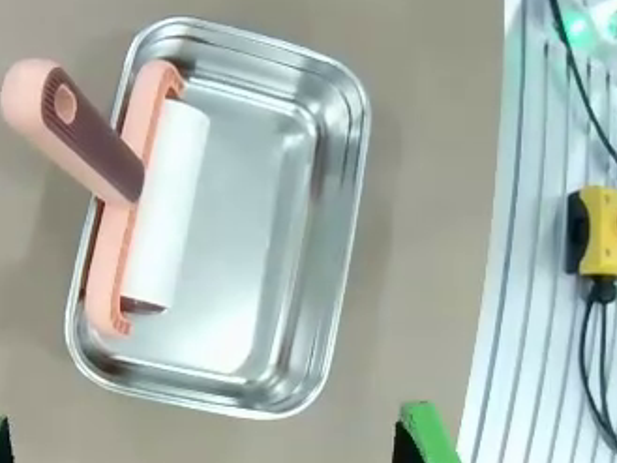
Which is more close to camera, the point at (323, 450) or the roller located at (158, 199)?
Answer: The roller located at (158, 199) is closer.
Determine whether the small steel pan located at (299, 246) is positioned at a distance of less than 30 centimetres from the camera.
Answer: No
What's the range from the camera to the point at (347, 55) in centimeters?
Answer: Roughly 41.1 centimetres from the viewpoint.
